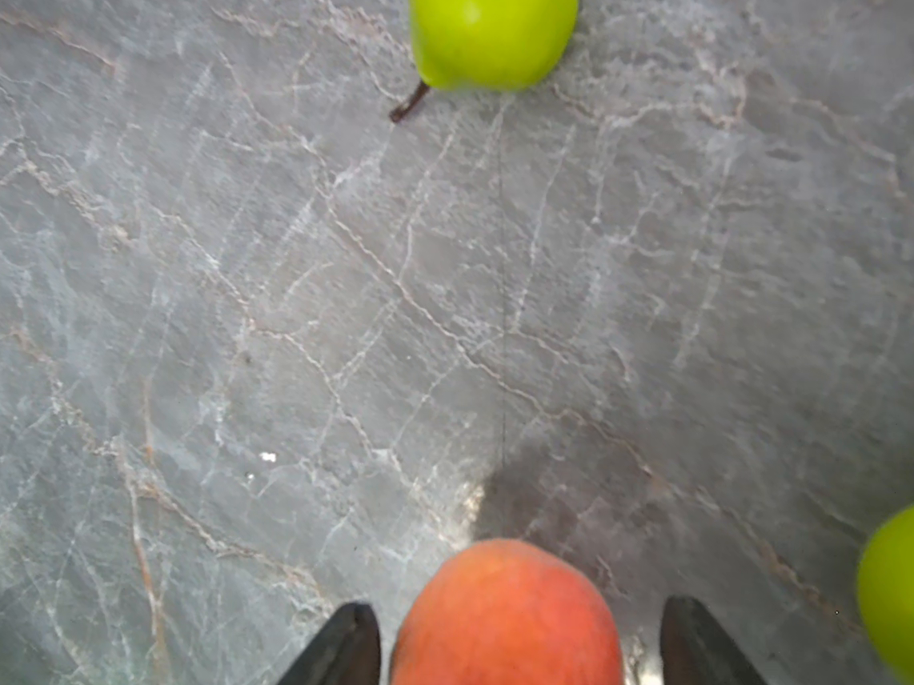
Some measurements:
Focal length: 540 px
**Question:** Depth reading at the pink-red peach near 507,674?
**Answer:** About 3.1 inches.

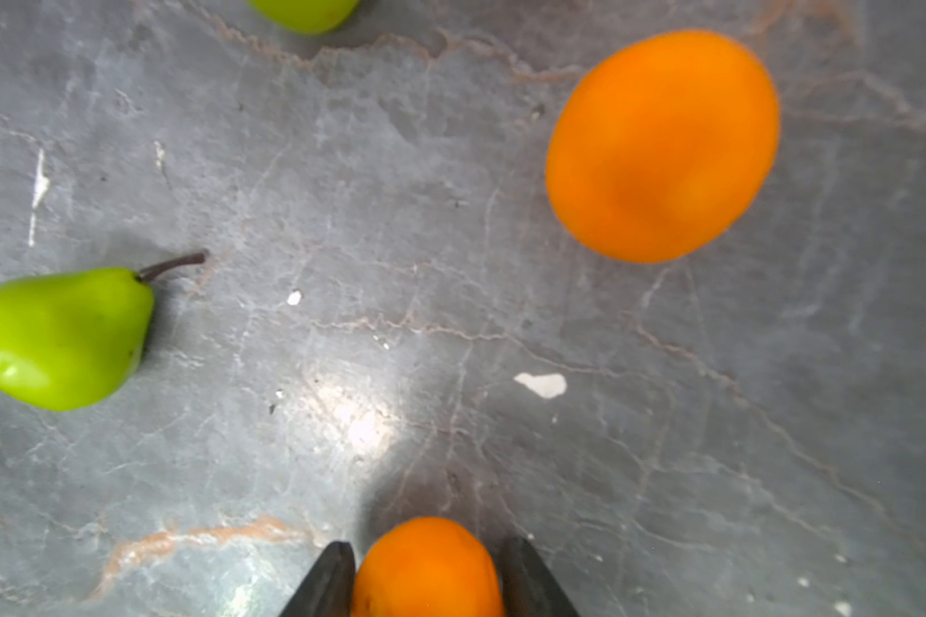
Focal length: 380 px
**Question:** Depth reading at the orange near 427,597?
**Answer:** About 2.9 inches.

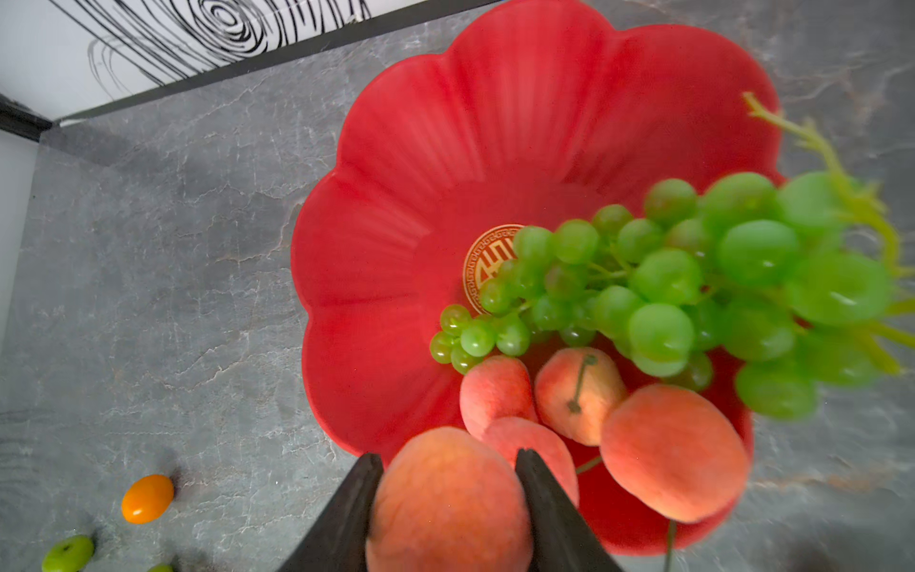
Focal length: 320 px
**Question:** Depth reading at the peach near 448,499?
**Answer:** About 2.8 inches.

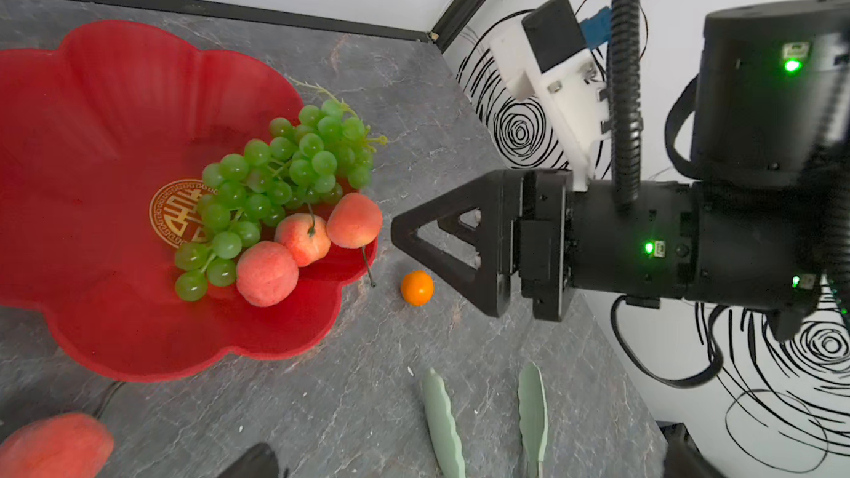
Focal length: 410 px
**Question:** Depth reading at the red fruit bowl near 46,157?
**Answer:** About 10.3 inches.

